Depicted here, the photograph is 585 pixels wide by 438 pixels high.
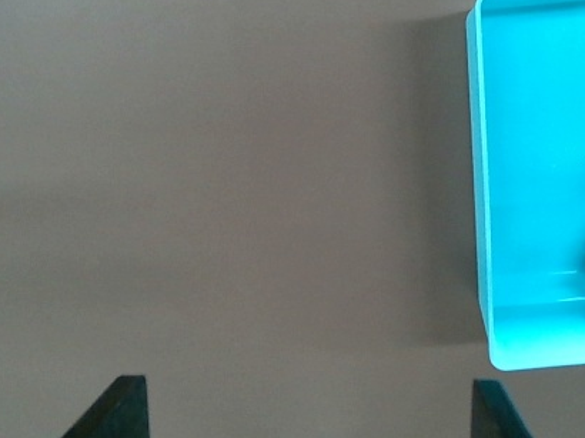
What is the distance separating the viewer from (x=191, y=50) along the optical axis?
1.736 feet

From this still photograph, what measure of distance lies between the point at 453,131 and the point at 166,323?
365 millimetres

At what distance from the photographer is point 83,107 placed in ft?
1.837

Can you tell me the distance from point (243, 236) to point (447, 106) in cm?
24.3

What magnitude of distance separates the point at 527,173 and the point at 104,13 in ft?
1.424

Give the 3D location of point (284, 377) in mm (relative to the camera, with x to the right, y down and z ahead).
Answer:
(-7, 174, 623)

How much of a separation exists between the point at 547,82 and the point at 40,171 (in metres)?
0.510

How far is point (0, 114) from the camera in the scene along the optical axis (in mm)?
574

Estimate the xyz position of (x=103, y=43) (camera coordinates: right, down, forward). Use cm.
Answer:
(-17.9, -16.8, 53.8)

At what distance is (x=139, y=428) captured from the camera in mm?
154

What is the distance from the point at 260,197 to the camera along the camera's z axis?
0.564 meters

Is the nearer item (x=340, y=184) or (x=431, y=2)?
(x=431, y=2)

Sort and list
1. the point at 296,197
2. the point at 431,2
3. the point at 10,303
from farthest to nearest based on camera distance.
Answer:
1. the point at 10,303
2. the point at 296,197
3. the point at 431,2

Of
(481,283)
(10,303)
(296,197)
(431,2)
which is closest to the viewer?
(431,2)

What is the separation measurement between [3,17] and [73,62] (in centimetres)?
7.5

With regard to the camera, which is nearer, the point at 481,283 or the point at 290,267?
the point at 481,283

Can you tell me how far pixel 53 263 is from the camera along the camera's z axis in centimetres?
61.7

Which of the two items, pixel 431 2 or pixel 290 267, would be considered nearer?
pixel 431 2

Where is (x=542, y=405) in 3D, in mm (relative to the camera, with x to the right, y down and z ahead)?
(278, 208, 595)

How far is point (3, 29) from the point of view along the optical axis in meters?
0.547

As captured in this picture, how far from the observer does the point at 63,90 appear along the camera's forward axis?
0.558 m

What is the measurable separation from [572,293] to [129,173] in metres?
0.475

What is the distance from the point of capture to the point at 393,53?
505 millimetres
